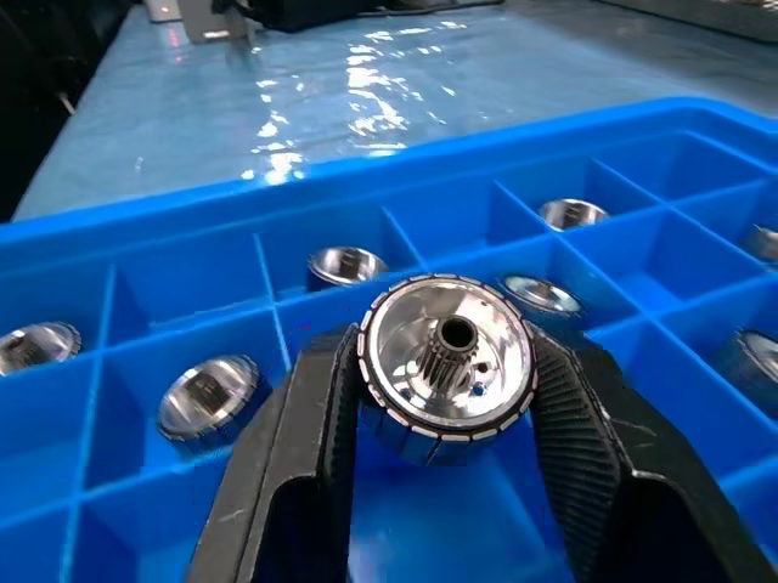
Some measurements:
the shiny metal roller at (444, 349)_width = 33 mm
